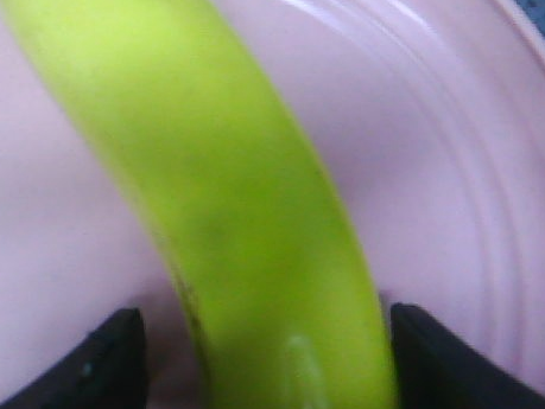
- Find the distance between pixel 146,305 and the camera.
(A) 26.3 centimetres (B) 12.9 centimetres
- B
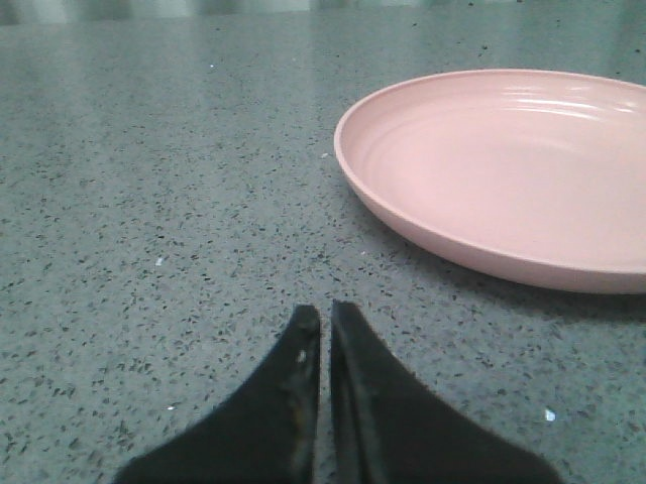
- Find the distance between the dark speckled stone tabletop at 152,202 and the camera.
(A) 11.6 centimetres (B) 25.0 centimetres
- B
